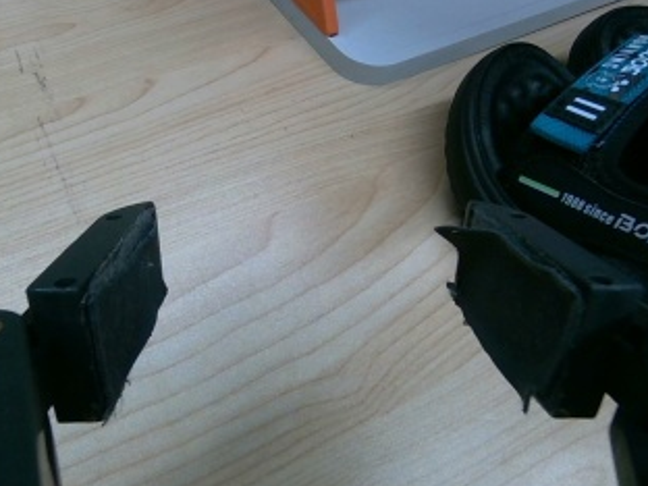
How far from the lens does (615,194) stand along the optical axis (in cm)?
15.7

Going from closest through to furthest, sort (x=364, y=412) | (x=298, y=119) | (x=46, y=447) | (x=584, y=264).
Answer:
1. (x=46, y=447)
2. (x=584, y=264)
3. (x=364, y=412)
4. (x=298, y=119)

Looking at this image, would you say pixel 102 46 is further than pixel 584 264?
Yes

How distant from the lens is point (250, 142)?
7.97 inches

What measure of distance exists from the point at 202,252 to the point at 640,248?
14.6 centimetres

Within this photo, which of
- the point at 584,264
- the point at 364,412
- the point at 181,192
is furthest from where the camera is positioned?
the point at 181,192

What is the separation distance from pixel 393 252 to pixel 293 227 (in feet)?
0.14

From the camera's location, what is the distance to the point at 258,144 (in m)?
0.20

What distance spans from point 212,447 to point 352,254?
8.6cm

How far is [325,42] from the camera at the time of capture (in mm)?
234

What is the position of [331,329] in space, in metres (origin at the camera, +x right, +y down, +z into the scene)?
(0.002, 0.031, 0.163)

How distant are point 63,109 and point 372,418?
0.19 metres

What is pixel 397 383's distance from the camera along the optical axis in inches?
6.19

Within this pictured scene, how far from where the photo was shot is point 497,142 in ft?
0.60

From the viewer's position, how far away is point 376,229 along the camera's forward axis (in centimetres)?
18.9

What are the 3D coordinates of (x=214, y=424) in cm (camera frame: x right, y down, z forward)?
(-3.5, 5.8, 14.0)

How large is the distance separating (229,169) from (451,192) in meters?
0.10

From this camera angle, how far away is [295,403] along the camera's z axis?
148 millimetres

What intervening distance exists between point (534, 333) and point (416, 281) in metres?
0.10

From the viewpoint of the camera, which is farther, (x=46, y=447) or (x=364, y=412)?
(x=364, y=412)

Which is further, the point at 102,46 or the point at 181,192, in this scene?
the point at 102,46

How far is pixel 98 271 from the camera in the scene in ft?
0.24

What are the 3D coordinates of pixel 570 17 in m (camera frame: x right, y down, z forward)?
(0.152, -0.140, 0.294)
